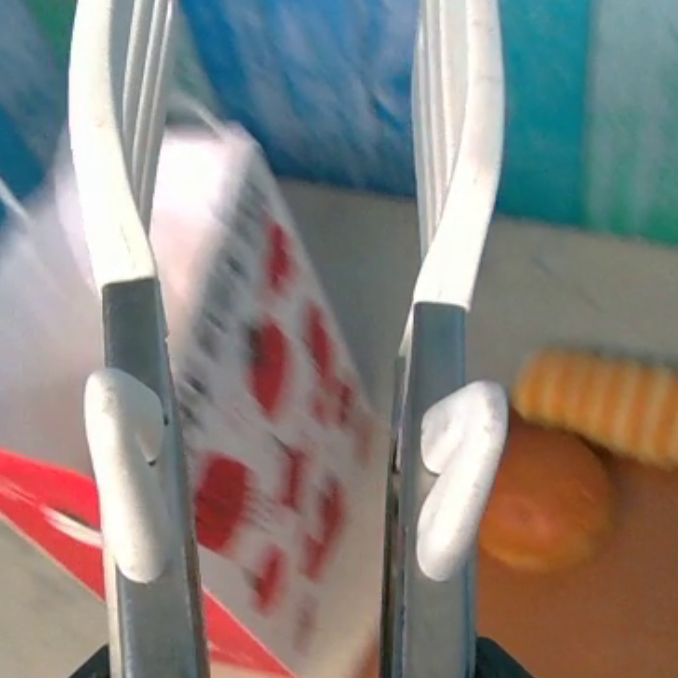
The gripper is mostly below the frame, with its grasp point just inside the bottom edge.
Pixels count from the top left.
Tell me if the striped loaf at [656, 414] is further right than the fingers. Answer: yes
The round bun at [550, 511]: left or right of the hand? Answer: right
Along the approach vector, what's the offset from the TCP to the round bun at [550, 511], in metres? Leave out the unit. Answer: 0.301
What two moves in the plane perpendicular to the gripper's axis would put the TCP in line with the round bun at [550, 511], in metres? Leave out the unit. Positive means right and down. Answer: (0.154, 0.177)
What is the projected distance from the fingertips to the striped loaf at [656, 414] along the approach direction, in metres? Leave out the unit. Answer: 0.348
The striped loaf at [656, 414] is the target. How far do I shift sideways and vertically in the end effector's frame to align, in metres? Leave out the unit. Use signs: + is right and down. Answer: (0.229, 0.134)
